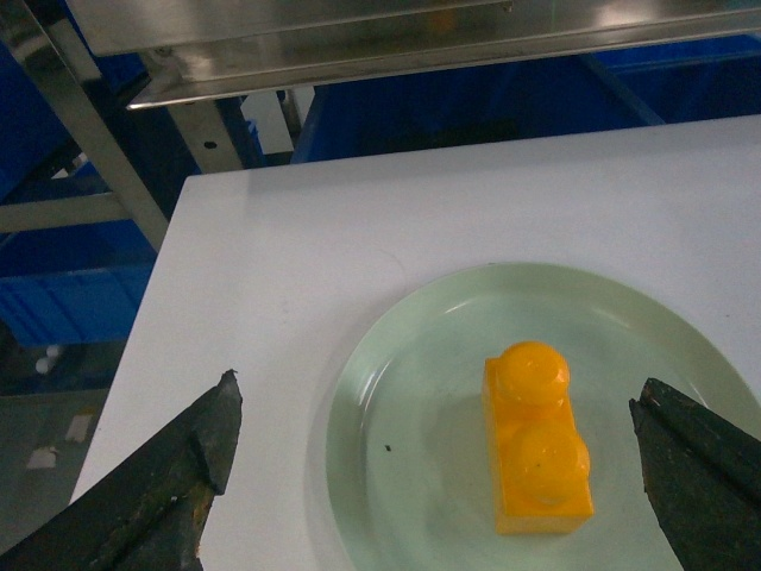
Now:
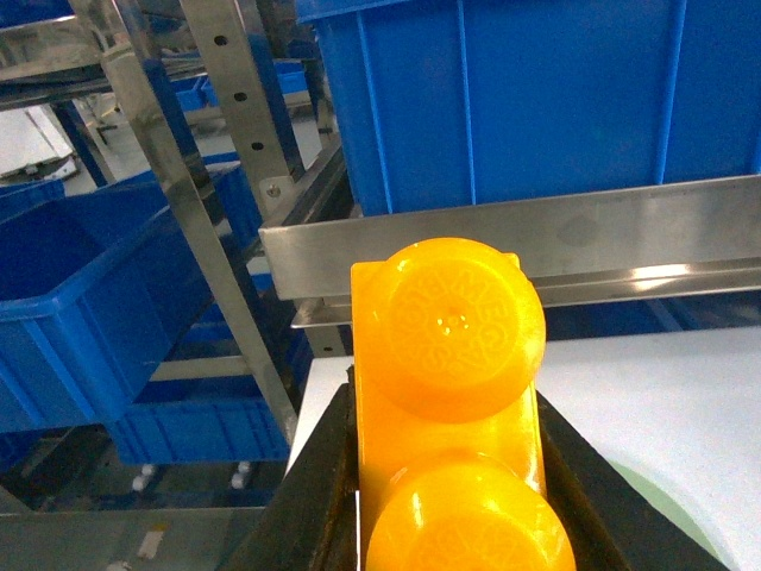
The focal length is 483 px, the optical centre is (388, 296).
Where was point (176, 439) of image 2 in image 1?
[78, 314]
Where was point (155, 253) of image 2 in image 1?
out of view
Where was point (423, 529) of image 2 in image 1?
moved
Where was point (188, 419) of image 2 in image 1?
[87, 290]
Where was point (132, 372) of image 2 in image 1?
out of view
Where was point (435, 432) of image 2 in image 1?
moved
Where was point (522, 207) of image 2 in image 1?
out of view
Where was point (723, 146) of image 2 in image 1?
out of view
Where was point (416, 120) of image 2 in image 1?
out of view
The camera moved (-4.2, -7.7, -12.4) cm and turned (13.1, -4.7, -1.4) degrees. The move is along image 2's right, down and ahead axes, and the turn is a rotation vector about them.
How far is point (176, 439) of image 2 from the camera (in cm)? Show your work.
In image 1: (78, 314)
Lens distortion: small
With the camera's turn undone = (78, 314) rotated by (-13.1, 4.7, 1.4) degrees = (121, 417)
Shift in x = 121 − 176 = -55 px
Pixels from centre = 121 − 388 = -267 px
Depth = (focal length × move right − pixels from centre × move ahead) / shift = (483 × (-4.2) − (-267) × (-12.4)) / (-55) = (-2028.6 − 3310.8) / (-55) = -5339.4 / (-55) = 97.1 cm
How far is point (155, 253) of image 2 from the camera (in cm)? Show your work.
In image 1: out of view, so can't triangulate
Depth by eye ≈ 64.5 cm
